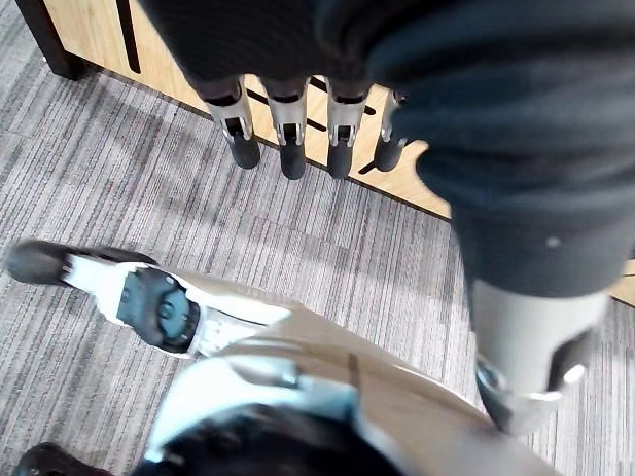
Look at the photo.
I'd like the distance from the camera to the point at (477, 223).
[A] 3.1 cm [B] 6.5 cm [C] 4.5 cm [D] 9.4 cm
B

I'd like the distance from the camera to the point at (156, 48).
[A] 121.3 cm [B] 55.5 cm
B

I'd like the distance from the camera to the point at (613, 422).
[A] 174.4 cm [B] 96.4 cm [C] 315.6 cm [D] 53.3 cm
B

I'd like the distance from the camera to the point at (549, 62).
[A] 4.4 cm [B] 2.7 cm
A

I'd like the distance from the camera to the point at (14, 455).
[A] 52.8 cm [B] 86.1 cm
A

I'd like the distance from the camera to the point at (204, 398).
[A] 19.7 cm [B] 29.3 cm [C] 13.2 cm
C

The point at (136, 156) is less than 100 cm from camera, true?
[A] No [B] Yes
B

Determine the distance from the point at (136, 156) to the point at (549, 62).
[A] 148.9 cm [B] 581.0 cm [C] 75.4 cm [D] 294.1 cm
C

